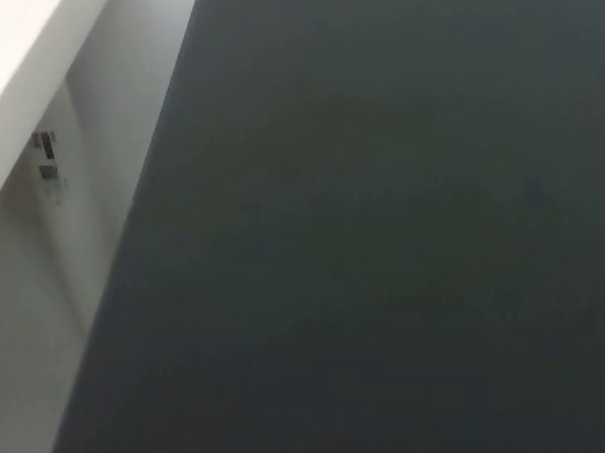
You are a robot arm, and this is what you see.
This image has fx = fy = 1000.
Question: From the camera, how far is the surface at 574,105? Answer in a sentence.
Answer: Its depth is about 15.5 inches.

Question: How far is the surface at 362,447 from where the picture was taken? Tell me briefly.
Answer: Approximately 10.7 inches.

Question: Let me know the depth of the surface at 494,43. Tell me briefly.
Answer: Depth: 17.1 inches.

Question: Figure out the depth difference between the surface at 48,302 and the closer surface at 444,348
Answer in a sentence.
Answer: That's about 13.1 inches.

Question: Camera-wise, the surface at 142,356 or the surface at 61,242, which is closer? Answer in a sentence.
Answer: The nearer one is the surface at 142,356.

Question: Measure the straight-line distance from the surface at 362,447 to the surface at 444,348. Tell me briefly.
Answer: 1.7 inches or so.

